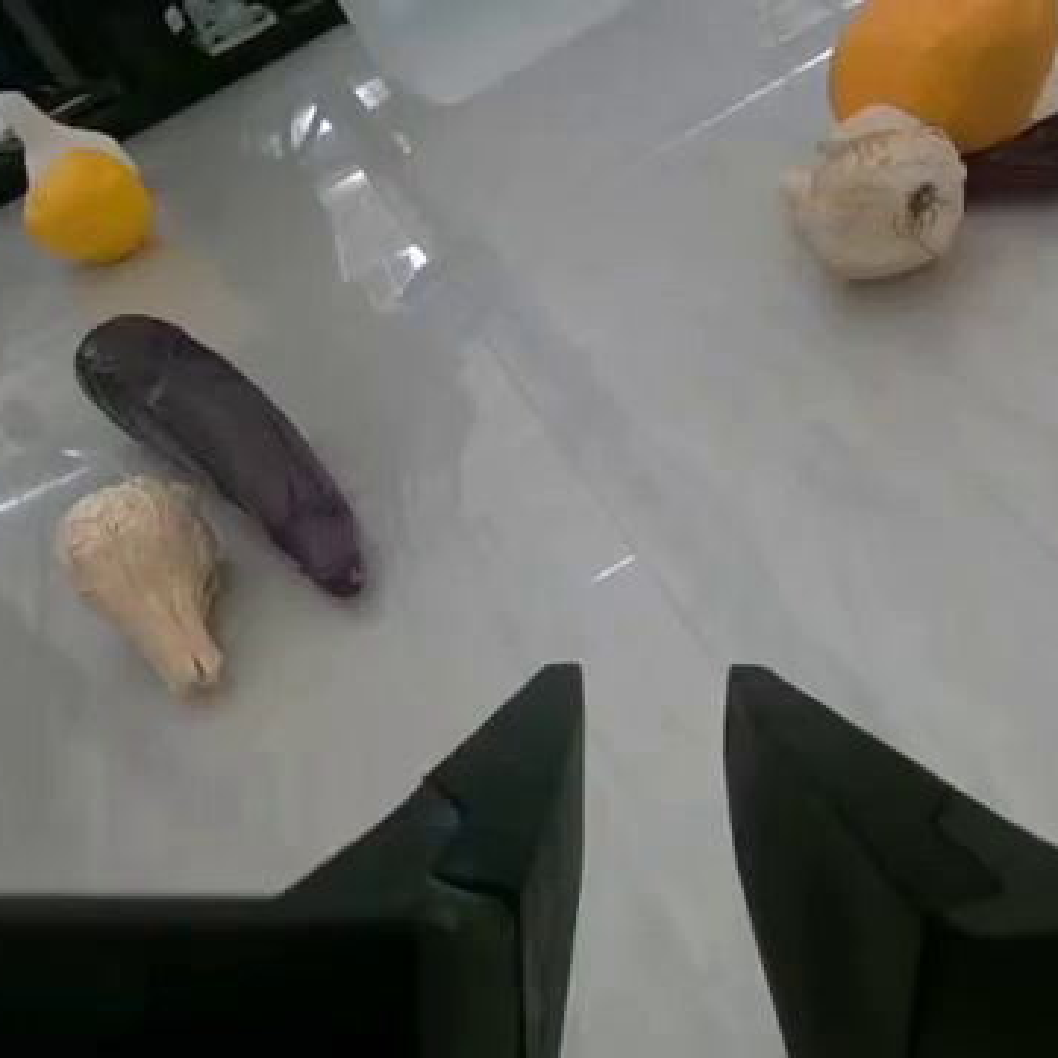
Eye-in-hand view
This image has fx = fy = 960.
In which direction, left or right, would the garlic bulb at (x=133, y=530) need to slide to be horizontally centred in this wrist-camera image?
Answer:
Right
With fingers that open to 6 cm, is the garlic bulb too wide for the gripper to close around it?
Answer:
No
Assuming the camera doesn't move, which way should the dark purple eggplant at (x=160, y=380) be pushed sideways so it sits in the horizontal centre of the image?
Answer:
Right
